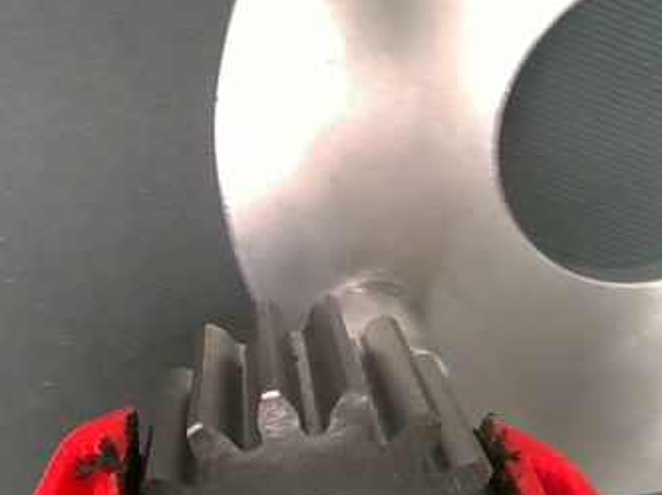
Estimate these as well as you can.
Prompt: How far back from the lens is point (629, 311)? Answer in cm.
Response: 14.3

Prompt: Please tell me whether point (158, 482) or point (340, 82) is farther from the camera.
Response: point (340, 82)

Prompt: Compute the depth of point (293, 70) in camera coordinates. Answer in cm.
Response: 12.2

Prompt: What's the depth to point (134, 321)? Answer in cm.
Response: 13.8

